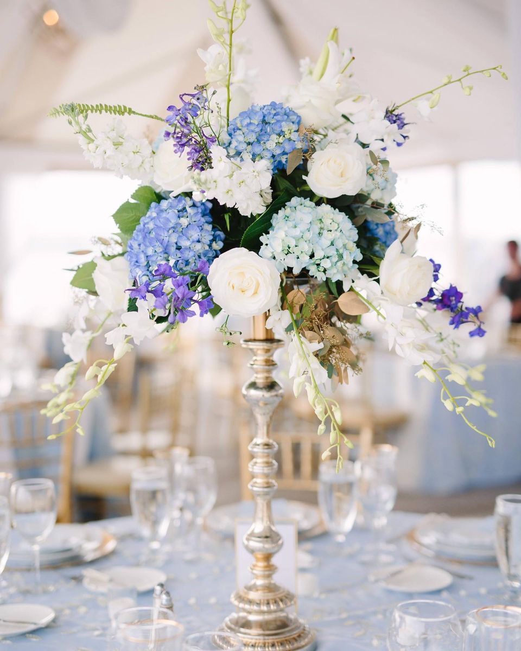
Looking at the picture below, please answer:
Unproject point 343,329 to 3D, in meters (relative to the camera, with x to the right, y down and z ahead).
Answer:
(0.13, 0.01, 1.12)

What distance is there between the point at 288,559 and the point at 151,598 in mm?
276

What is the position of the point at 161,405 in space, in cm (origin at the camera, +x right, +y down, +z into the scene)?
(-66, 53, 489)

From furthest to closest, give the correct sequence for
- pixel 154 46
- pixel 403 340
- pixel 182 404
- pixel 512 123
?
1. pixel 154 46
2. pixel 182 404
3. pixel 512 123
4. pixel 403 340

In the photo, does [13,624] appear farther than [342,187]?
Yes

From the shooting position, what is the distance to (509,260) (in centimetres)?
626

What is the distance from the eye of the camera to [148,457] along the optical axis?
3.75 metres

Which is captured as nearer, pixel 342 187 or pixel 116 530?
pixel 342 187

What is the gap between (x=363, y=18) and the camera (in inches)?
140

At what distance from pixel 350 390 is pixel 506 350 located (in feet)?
3.52

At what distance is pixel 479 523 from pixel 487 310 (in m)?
5.29

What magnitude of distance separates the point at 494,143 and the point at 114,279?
14.6ft

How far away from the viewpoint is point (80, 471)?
337 cm

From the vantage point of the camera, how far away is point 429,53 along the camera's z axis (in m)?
3.61

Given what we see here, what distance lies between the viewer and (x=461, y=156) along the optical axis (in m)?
5.60

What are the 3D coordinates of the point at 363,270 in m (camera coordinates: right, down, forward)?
(0.16, -0.09, 1.17)

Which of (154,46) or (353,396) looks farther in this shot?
(154,46)

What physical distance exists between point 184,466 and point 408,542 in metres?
0.52

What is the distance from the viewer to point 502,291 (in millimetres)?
6172

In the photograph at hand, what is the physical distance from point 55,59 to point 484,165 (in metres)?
4.77

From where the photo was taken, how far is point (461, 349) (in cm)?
416

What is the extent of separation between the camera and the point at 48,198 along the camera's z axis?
379 inches

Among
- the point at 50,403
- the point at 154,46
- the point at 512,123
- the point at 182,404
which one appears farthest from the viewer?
the point at 154,46
